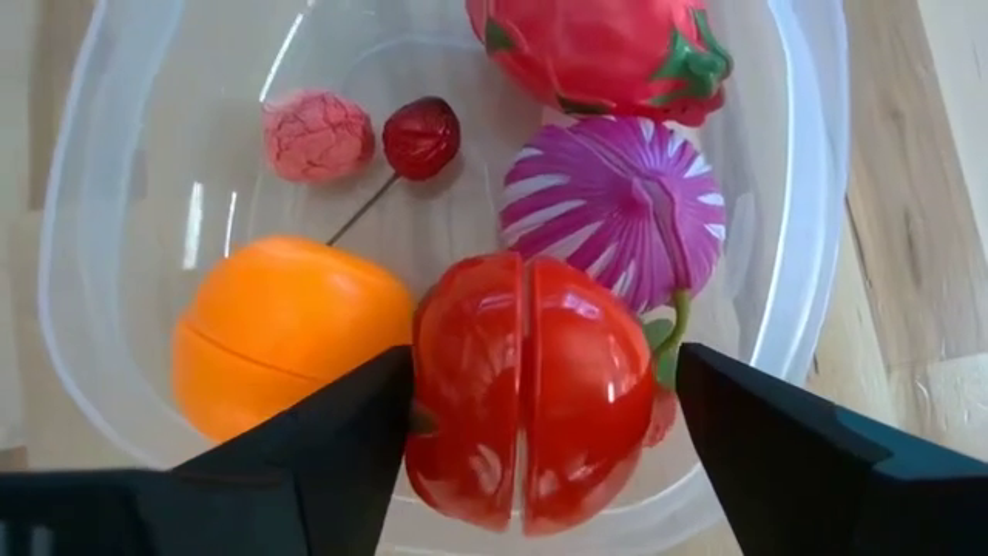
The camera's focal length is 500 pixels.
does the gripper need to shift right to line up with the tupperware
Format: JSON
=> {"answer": false}
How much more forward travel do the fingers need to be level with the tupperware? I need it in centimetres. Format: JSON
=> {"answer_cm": 5.5}
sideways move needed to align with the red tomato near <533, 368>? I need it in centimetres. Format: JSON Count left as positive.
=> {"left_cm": 0.6}
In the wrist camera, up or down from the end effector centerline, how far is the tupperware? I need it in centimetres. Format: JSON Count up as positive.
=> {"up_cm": 2.7}
